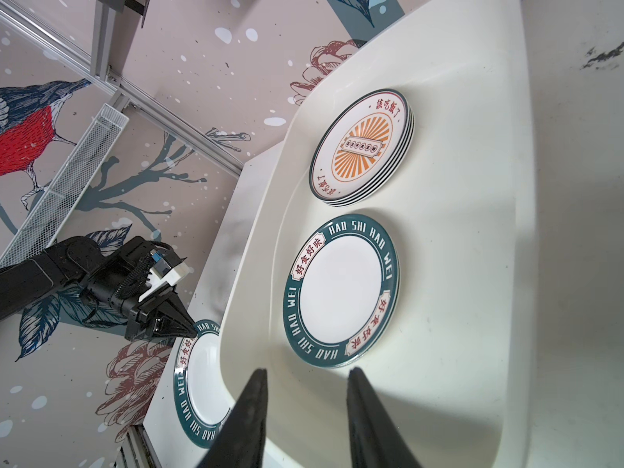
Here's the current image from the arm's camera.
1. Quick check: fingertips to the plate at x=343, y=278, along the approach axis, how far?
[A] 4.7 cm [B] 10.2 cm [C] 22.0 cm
[C] 22.0 cm
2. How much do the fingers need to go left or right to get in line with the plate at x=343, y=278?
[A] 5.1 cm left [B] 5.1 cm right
[B] 5.1 cm right
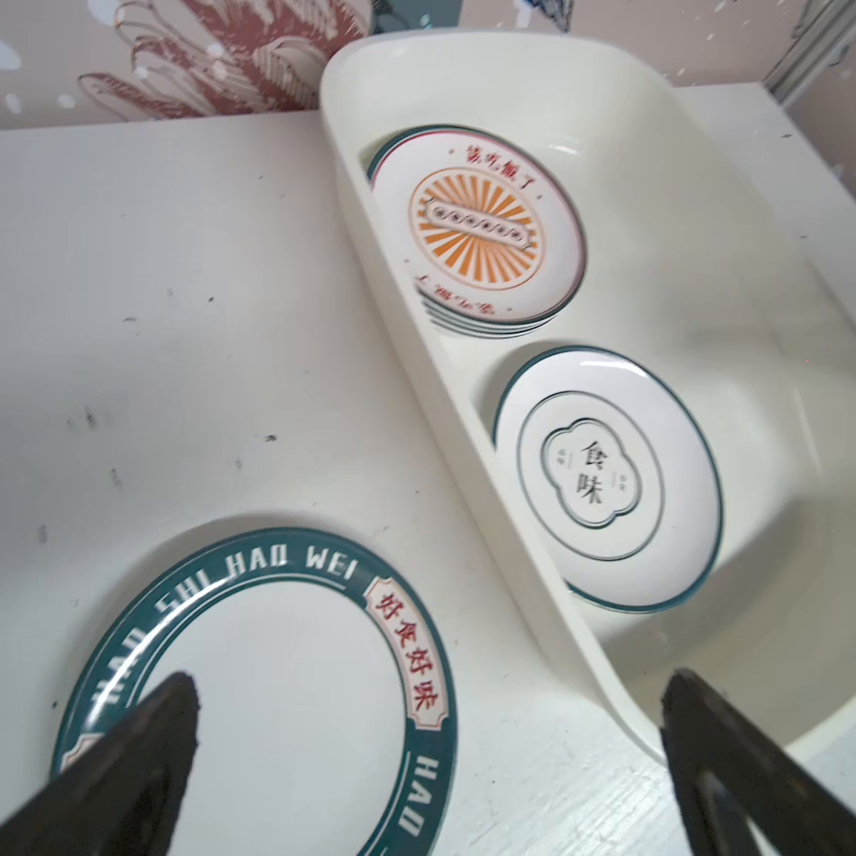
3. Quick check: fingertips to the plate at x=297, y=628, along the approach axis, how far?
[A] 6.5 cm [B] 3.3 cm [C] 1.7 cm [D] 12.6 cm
[D] 12.6 cm
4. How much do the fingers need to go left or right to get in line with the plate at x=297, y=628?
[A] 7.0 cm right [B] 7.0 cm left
[B] 7.0 cm left
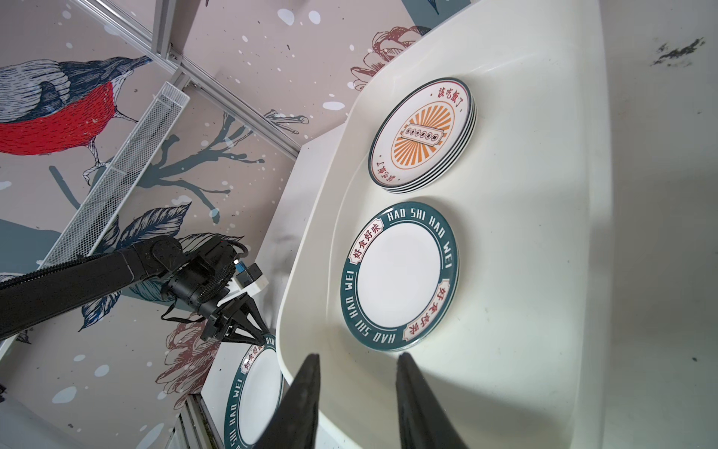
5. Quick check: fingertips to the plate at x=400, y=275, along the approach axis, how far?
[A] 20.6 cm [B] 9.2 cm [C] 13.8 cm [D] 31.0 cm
[A] 20.6 cm
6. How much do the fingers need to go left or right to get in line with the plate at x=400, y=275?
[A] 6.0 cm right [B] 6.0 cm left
[A] 6.0 cm right
